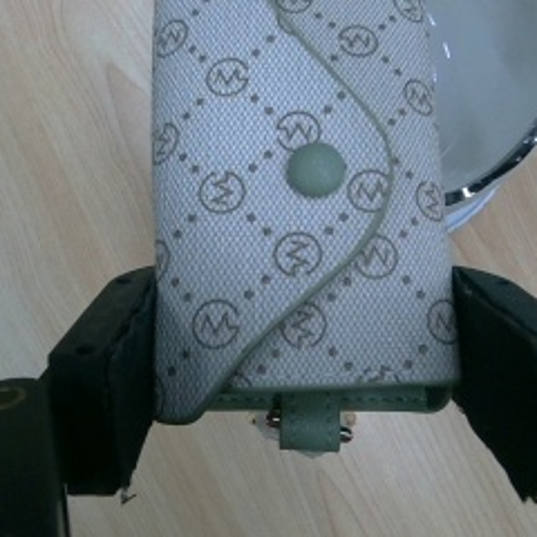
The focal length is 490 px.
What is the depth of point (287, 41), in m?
0.088
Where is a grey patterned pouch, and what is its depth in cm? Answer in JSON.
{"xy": [307, 312], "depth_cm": 8.1}
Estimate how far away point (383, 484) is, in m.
0.246
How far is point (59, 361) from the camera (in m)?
0.065
